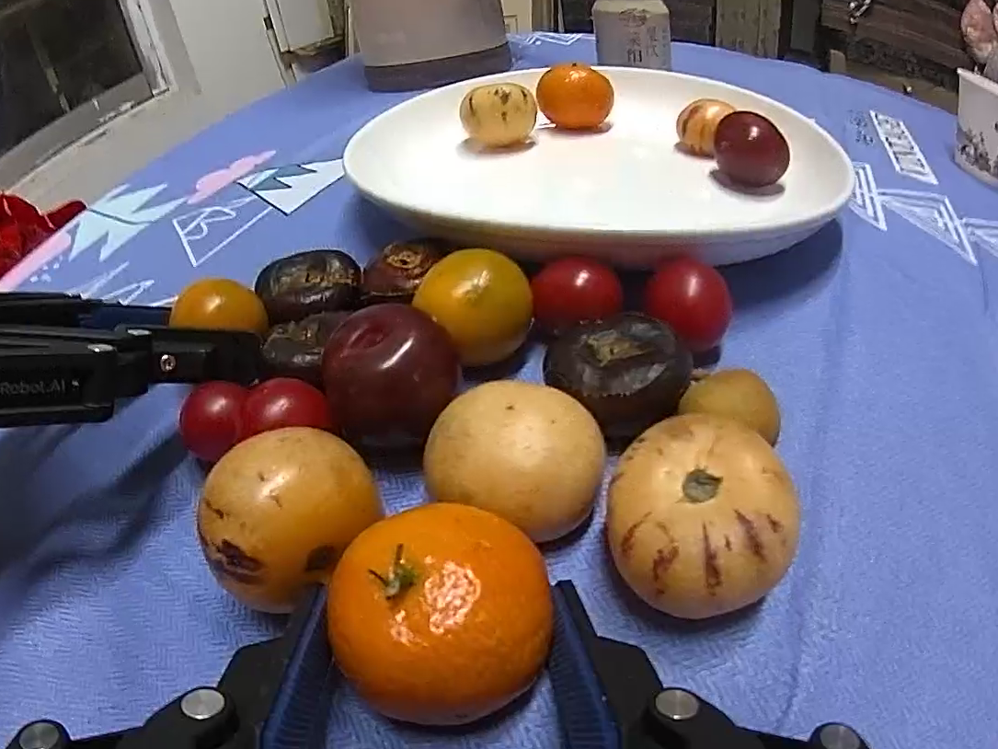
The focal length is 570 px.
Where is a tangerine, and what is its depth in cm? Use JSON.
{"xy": [438, 597], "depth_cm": 9.7}
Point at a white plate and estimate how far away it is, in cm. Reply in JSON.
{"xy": [617, 194], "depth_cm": 24.0}
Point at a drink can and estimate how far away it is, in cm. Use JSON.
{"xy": [632, 19], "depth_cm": 32.7}
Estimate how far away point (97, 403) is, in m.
0.12
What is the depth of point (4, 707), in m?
0.13
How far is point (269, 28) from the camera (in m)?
1.20
